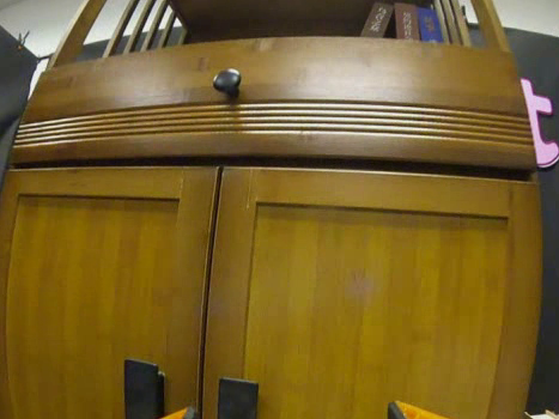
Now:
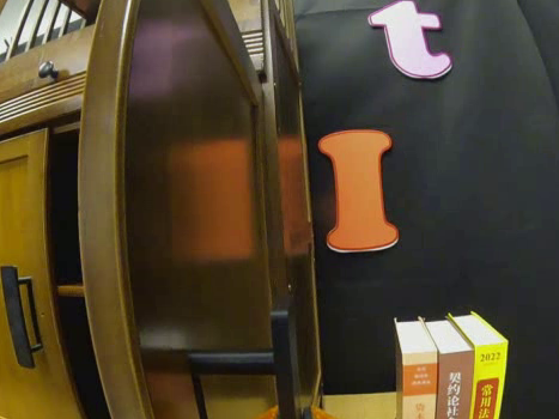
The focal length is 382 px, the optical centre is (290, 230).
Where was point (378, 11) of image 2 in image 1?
hidden
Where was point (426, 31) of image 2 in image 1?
[540, 116]
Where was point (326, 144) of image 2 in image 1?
hidden
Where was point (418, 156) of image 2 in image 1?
hidden
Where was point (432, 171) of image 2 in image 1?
hidden
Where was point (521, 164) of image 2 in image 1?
out of view
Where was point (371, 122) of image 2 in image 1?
hidden
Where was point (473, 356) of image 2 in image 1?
out of view
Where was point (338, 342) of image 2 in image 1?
out of view
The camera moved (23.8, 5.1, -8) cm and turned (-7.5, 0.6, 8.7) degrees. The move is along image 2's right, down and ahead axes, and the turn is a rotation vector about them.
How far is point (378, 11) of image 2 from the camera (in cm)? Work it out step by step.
Same point in image 1: hidden, so can't triangulate
Estimated depth ≈ 90.0 cm
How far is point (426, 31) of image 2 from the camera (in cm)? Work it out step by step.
Same point in image 1: (540, 116)
Lens distortion: too large to triangulate
Estimated depth ≈ 88.9 cm
